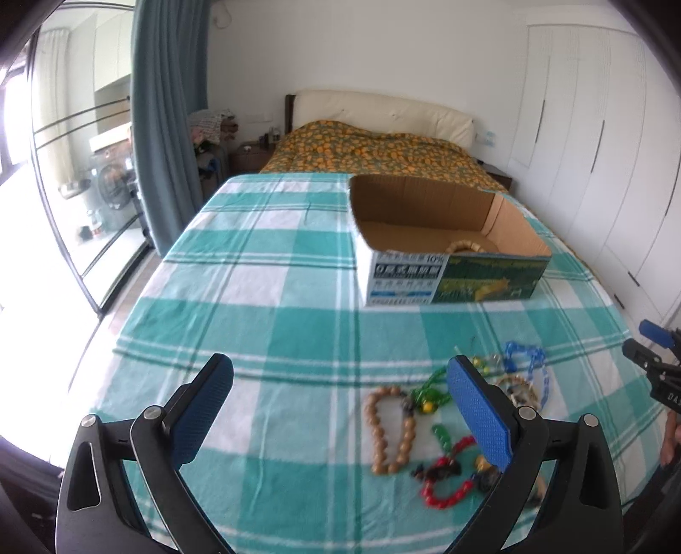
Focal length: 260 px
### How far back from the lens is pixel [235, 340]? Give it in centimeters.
Its depth is about 26.4 cm.

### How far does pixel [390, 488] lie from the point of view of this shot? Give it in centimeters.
It's about 16.0 cm away.

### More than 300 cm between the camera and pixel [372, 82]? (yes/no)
No.

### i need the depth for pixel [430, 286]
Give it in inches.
Pixel [430, 286] sits about 11.7 in away.

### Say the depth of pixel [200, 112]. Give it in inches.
Its depth is about 69.9 in.

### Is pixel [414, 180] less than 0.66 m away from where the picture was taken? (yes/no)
Yes.

